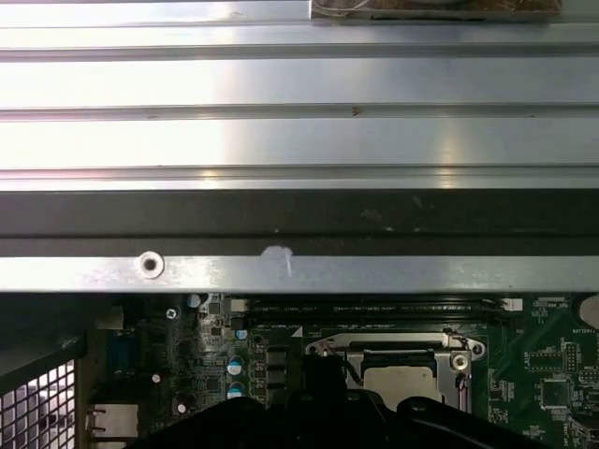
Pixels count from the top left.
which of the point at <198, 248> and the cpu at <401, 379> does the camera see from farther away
the cpu at <401, 379>

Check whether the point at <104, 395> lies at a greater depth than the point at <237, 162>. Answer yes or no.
no

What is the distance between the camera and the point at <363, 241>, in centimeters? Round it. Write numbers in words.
seven centimetres

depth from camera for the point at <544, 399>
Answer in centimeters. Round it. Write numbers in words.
twenty-one centimetres

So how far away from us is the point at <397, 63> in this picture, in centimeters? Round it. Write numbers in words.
twenty-four centimetres

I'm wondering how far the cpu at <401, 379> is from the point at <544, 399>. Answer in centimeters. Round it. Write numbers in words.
nine centimetres

